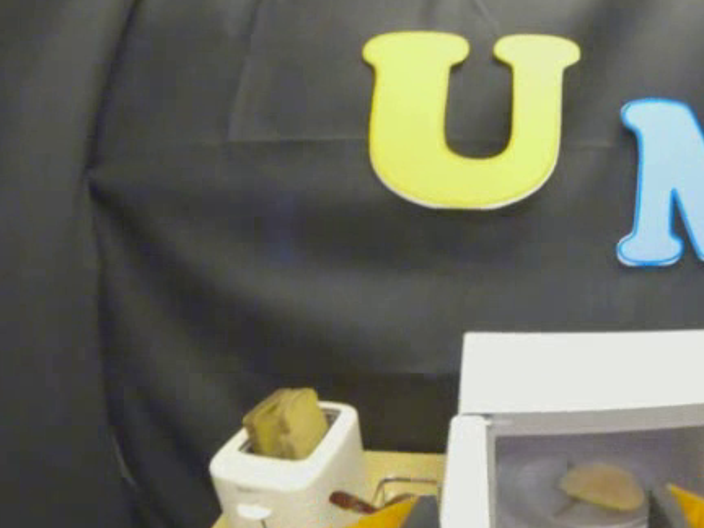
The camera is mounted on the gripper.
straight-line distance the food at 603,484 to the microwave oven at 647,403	19.9 centimeters
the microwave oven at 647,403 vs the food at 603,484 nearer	The microwave oven
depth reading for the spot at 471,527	28.1 centimeters
